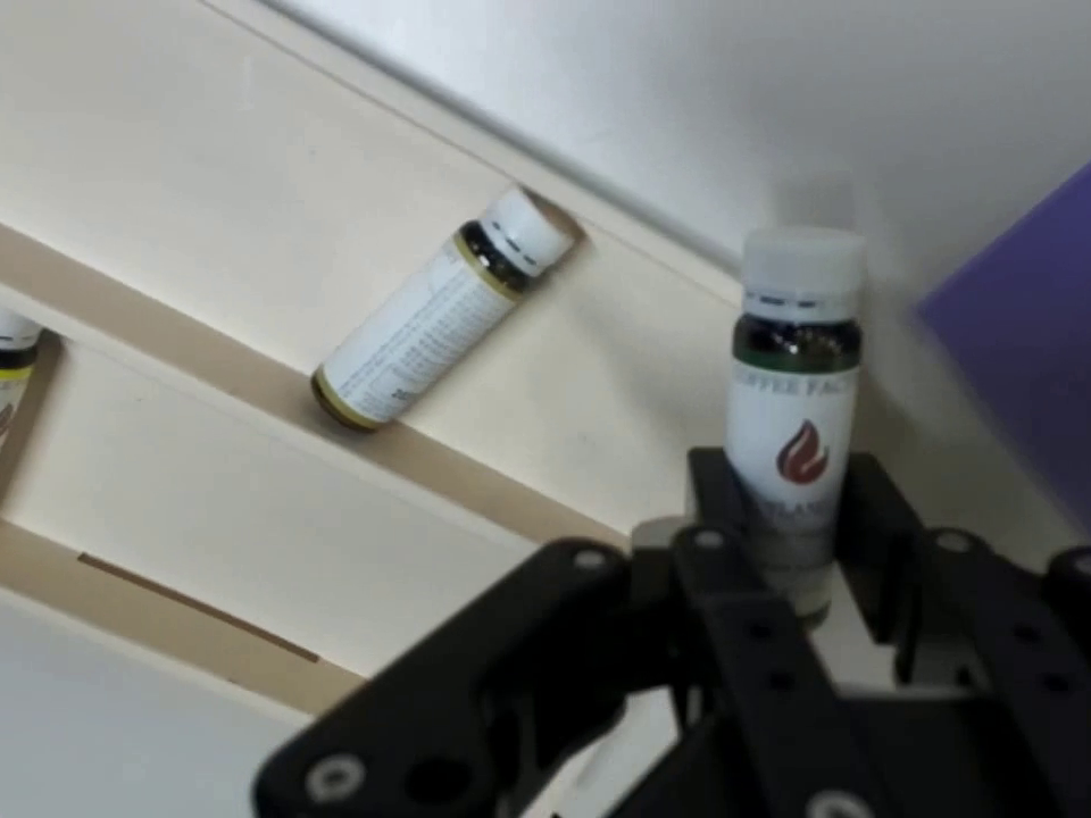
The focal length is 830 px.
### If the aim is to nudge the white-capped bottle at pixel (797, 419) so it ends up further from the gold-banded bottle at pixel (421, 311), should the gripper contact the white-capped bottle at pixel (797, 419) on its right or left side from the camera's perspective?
left

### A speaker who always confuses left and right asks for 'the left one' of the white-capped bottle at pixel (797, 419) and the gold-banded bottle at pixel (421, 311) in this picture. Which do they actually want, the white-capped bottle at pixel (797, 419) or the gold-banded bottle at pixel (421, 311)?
the white-capped bottle

